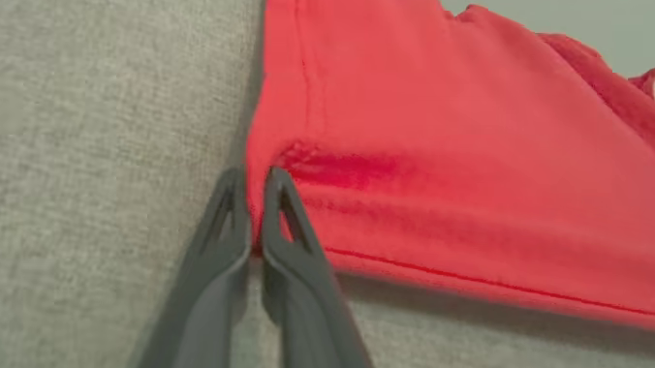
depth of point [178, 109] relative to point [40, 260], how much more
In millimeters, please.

41

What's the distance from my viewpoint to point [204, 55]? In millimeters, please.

145

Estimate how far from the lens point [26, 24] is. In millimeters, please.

112

